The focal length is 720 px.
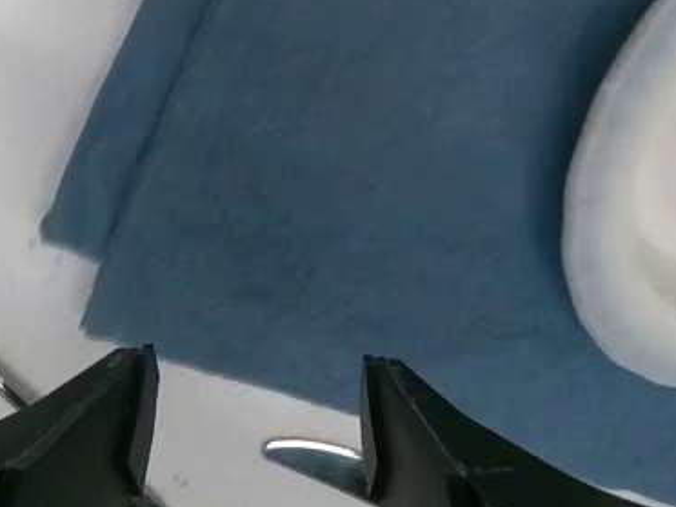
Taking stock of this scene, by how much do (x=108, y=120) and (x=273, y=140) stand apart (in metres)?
0.058

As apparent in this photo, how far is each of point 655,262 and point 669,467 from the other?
0.150 meters

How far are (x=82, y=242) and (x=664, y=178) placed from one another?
23.9cm

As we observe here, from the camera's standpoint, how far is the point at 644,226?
31.7 centimetres

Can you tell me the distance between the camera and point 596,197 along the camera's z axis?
0.272 meters

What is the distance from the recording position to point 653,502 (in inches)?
16.49

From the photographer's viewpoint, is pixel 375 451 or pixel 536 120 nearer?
pixel 375 451

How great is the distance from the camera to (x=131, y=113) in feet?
0.792

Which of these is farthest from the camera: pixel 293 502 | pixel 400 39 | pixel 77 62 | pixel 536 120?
pixel 293 502

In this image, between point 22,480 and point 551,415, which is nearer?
point 22,480

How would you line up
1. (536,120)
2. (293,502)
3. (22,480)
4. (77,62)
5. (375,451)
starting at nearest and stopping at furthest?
(22,480) < (375,451) < (77,62) < (536,120) < (293,502)

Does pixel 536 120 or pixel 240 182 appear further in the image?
pixel 536 120

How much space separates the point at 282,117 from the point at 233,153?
2.2cm

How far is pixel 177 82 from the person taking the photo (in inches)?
9.48

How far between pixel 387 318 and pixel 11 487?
23.6cm

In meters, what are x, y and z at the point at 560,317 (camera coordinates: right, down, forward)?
(0.101, 0.029, 0.332)

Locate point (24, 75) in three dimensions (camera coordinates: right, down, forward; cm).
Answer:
(-10.3, -5.8, 22.8)

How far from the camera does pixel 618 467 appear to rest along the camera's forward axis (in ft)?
1.285

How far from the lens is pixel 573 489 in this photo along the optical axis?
0.262ft

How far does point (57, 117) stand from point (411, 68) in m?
0.125

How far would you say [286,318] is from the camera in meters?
0.292

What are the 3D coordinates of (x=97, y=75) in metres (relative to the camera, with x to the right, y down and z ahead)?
(-0.081, -0.060, 0.235)

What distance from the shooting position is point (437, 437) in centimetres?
9.7
